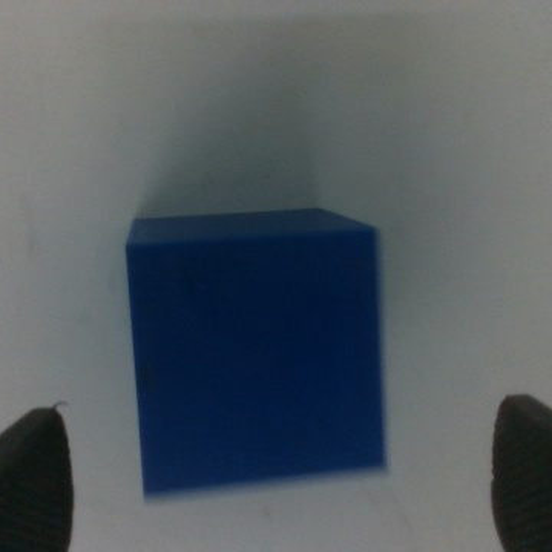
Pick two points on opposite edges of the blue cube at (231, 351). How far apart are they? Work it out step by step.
Actual size ~ 5.2 cm
Opposite edges: (134, 359), (381, 341)
Size in the image = sqrt((381 - 134)**2 + (359 - 341)**2) = 248 px
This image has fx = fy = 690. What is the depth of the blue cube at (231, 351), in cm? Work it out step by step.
Depth = focal length * actual size / size in the image = 690 * 5.2 / 248 = 14.5 cm
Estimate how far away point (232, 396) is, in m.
0.138
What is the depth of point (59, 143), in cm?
17.1
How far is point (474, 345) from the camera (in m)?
0.201
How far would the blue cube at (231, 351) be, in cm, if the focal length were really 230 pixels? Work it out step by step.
Depth = focal length * actual size / size in the image = 230 * 5.2 / 248 = 4.8 cm
